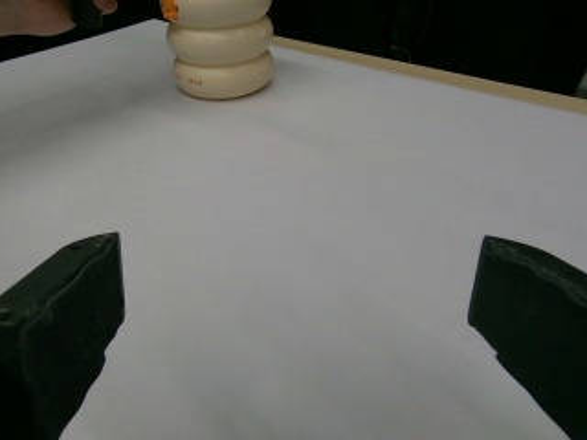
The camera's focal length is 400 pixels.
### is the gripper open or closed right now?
it's open

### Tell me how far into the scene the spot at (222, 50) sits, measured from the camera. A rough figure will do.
35 cm

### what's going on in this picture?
two dark gripper jaws are spread over a white tabletop, with a cream-colored ribbed object near the back edge and part of a hand at the top left.

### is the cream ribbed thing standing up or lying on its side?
standing upright

